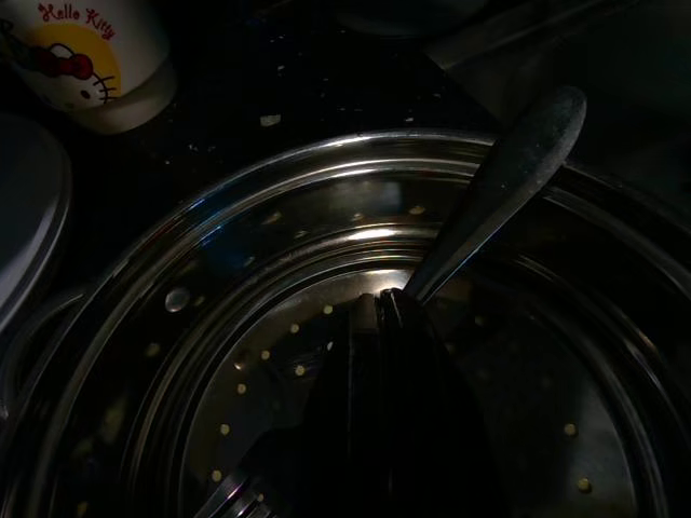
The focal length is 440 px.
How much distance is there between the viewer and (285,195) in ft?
0.494

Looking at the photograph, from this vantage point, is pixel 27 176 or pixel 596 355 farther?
pixel 27 176

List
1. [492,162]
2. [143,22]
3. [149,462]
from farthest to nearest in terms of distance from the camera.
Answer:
[143,22] > [149,462] > [492,162]

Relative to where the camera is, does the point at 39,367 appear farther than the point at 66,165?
No

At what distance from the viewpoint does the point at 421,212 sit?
155 millimetres

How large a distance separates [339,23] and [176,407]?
0.902 ft

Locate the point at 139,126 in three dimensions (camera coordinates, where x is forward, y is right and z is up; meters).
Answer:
(0.280, -0.133, 0.083)

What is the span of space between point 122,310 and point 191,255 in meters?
0.027

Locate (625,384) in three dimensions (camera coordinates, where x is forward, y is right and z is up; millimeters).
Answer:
(132, 85, -39)

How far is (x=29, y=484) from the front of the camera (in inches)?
4.57

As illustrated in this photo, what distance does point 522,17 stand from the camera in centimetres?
28.2

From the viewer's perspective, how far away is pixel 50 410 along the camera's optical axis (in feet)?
0.385

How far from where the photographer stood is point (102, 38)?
22.9 centimetres

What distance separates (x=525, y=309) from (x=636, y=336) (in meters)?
0.034

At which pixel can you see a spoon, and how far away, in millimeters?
(499, 189), 106 millimeters

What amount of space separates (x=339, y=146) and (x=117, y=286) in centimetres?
8.4

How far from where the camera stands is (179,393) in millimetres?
148

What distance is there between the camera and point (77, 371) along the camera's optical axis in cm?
12.3
